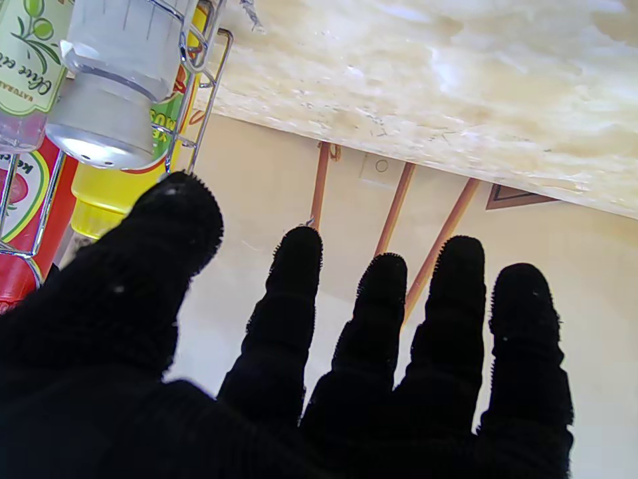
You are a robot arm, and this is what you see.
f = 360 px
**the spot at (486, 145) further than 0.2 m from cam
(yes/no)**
yes

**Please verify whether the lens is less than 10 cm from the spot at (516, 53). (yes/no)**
no

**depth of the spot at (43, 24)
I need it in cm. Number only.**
14

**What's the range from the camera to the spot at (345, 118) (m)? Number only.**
0.31

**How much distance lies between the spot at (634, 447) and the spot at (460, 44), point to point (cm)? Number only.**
38

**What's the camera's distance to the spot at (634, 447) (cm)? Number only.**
31

